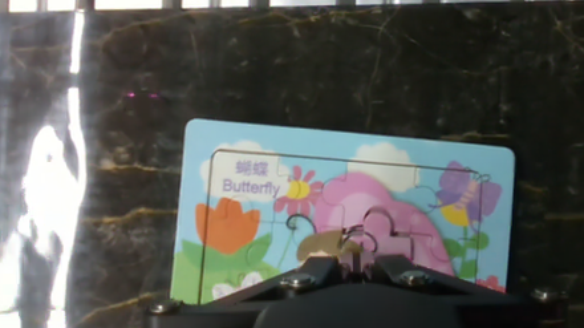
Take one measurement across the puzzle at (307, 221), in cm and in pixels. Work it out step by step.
True size ≈ 14.7 cm
Edge pixels: (179, 210), (509, 239)
Size in pixels = √((509 − 179)² + (239 − 210)²) = 331 px
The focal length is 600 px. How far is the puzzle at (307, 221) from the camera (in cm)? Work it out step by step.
Depth = focal length × true size / size in pixels = 600 × 14.7 / 331 = 26.6 cm
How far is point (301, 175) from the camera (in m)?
0.267
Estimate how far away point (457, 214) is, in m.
0.267
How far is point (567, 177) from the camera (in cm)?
27.1
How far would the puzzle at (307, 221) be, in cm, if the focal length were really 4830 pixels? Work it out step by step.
Depth = focal length × true size / size in pixels = 4830 × 14.7 / 331 = 214.5 cm
